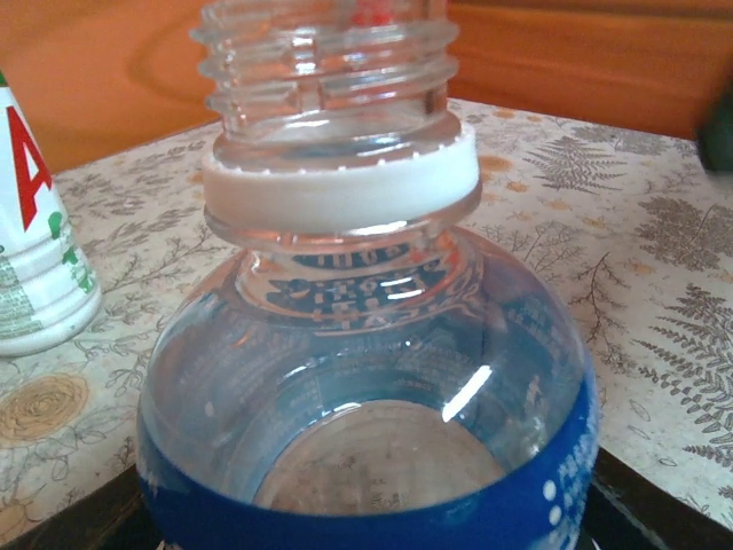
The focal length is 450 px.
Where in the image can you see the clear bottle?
(367, 378)

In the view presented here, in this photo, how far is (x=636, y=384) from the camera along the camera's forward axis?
0.22 m

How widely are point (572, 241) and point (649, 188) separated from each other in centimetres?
14.4

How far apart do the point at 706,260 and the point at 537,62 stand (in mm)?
402

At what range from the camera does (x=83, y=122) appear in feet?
1.53

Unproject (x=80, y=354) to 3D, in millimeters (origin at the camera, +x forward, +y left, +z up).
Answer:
(229, 148, -42)

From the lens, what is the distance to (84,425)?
19.5 centimetres

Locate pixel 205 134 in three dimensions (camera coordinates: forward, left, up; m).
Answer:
(0.508, 0.184, 0.159)

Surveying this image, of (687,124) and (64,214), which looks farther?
(687,124)

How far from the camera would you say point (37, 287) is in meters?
0.21

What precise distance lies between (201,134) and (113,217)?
7.72 inches

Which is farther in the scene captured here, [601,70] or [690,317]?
[601,70]

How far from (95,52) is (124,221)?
23.9cm

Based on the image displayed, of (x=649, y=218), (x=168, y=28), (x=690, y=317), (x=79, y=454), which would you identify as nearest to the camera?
(x=79, y=454)

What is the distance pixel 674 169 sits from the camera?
44.3 centimetres

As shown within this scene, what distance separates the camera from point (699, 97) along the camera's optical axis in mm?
522

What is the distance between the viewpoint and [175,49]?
528 mm

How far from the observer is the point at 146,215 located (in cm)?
35.1
